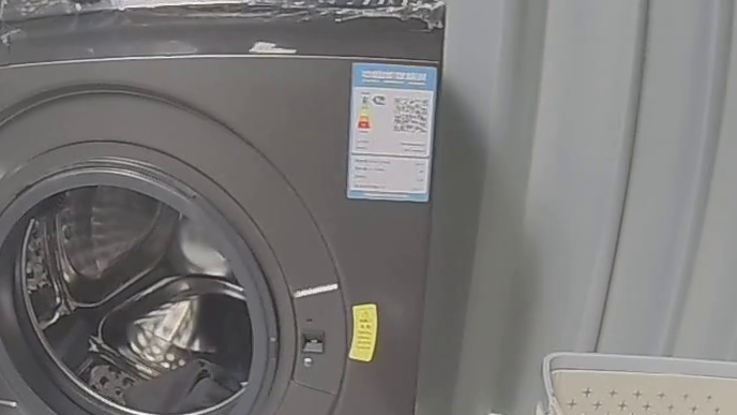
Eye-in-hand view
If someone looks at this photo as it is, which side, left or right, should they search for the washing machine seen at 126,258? Left
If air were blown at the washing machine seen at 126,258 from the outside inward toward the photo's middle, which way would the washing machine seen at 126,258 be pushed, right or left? Right
